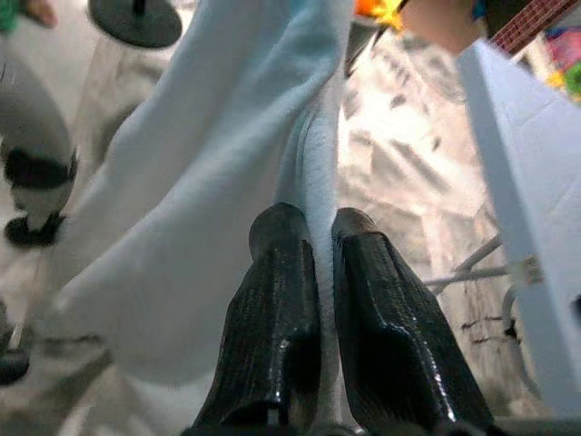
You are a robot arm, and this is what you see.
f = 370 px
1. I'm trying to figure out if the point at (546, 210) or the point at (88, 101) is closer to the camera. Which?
The point at (546, 210) is closer.
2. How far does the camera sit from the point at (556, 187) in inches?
It's 20 inches away.
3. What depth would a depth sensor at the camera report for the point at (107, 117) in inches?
Around 43 inches.
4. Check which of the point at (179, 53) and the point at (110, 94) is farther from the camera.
The point at (110, 94) lies farther out.
